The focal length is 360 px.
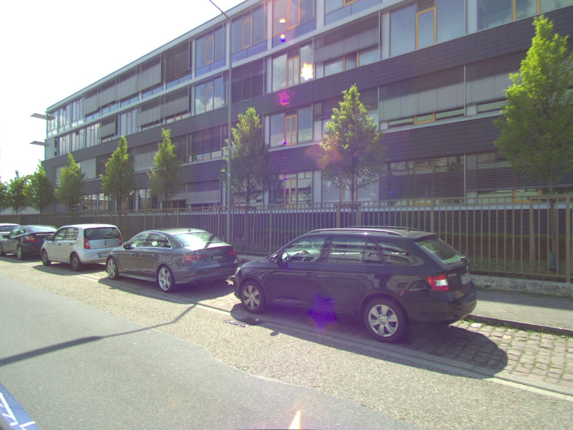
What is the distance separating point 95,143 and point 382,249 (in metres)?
40.2

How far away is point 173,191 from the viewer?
57.5 feet

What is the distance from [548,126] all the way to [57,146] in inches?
2039

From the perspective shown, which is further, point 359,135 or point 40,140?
point 40,140

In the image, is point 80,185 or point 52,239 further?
point 80,185

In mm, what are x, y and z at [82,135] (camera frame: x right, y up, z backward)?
(-23366, 8837, -40645)

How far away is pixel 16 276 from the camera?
9.33 metres

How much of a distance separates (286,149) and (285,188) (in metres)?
2.29

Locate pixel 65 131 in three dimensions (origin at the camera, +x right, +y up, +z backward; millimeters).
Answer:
(-27210, 9996, -43739)

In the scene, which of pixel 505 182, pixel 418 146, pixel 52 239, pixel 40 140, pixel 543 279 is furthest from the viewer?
pixel 40 140

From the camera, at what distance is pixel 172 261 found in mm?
7794

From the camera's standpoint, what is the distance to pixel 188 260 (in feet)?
25.4

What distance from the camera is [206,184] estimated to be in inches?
1043

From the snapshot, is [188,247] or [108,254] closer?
[188,247]

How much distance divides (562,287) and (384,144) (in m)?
5.59

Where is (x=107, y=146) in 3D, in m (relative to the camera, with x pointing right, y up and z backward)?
(-18.17, 6.81, -36.09)

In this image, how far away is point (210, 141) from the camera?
86.6 feet

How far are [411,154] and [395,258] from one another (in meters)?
13.4

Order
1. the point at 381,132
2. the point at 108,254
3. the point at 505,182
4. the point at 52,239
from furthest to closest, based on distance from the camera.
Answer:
the point at 505,182 > the point at 52,239 > the point at 381,132 > the point at 108,254

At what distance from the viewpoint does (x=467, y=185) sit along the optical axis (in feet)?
51.0

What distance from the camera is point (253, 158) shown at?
1377 centimetres

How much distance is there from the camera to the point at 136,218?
16523mm

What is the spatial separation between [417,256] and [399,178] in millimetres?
13518
